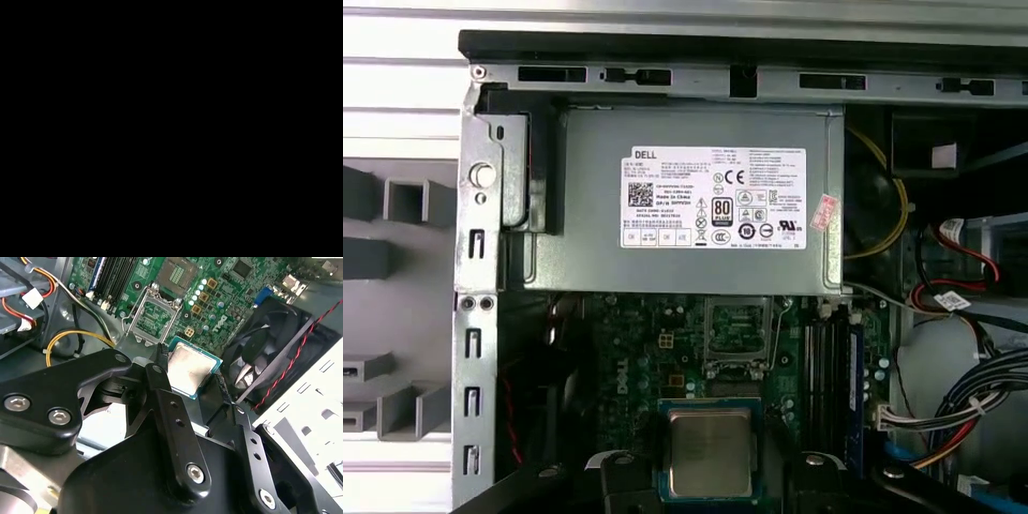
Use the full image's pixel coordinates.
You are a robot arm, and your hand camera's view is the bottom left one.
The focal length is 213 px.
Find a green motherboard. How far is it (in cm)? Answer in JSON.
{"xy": [236, 289], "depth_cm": 27.4}
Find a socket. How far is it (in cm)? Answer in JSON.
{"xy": [154, 314], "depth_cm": 29.3}
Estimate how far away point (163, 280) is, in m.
0.269
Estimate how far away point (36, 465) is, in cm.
5.8
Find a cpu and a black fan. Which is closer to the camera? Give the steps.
Cpu: pixel (193, 366), depth ≈ 14.6 cm
Black fan: pixel (273, 337), depth ≈ 19.5 cm
Comparison: 14.6 < 19.5
Closer to the camera: cpu
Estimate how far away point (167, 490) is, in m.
0.060
